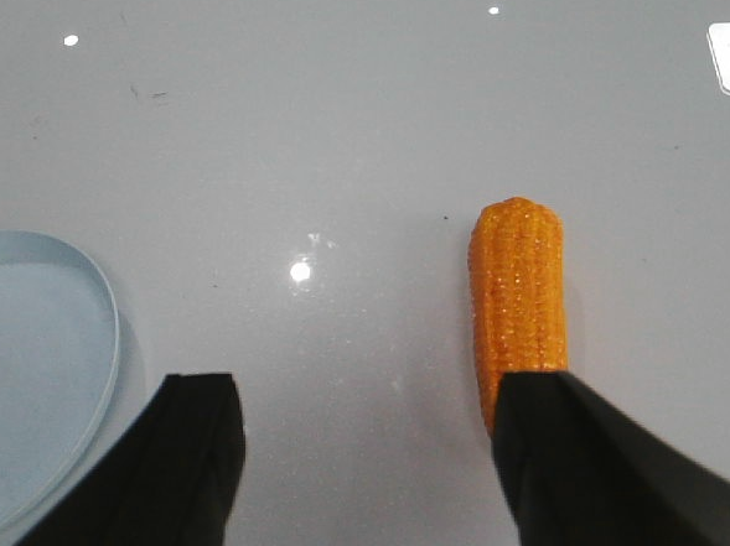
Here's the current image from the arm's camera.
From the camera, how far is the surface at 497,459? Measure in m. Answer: I'd say 0.113 metres.
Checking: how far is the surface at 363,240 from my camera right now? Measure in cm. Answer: Depth: 36.2 centimetres.
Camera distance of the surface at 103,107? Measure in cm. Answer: I'd estimate 44.3 centimetres.
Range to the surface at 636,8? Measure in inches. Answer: It's roughly 17.2 inches from the lens.
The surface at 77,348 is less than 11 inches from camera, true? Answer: No
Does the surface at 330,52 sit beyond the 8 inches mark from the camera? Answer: Yes
